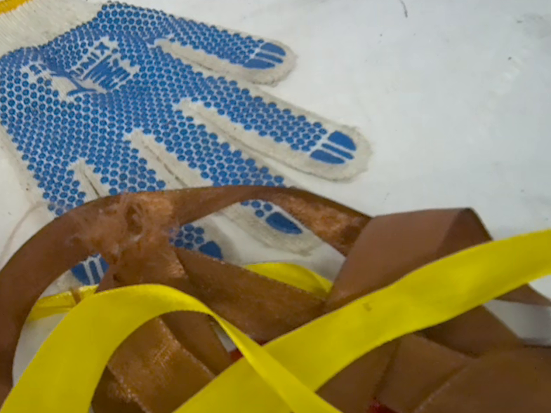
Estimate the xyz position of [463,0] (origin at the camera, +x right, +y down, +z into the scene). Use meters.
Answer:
(0.088, -0.095, 0.301)

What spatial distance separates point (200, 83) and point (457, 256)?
0.139 m

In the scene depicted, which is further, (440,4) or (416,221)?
(440,4)

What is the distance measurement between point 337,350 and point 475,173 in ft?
0.367

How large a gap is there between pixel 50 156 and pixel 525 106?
0.198 metres

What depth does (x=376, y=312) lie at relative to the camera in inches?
5.17

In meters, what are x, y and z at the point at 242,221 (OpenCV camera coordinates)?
(-0.013, 0.005, 0.177)

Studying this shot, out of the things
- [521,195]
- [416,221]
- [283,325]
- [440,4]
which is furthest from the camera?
[440,4]

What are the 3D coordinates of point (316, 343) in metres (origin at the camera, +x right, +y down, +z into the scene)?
(0.009, 0.032, 0.123)

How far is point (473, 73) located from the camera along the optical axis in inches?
10.11

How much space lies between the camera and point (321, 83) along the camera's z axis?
0.803ft

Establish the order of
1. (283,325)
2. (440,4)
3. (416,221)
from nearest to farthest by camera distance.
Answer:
(283,325) < (416,221) < (440,4)

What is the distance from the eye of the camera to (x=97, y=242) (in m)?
0.139

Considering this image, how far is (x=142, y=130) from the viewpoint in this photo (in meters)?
0.204

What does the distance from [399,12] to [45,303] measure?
0.767ft

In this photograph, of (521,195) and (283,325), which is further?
(521,195)

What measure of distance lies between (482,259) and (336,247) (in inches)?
1.69

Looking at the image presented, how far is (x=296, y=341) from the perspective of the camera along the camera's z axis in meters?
0.121

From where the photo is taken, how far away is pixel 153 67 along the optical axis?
0.764 ft

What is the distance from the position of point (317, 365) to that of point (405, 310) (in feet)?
0.089

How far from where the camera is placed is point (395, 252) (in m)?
0.147

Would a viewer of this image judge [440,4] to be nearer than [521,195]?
No

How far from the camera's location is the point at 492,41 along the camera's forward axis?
0.276 metres
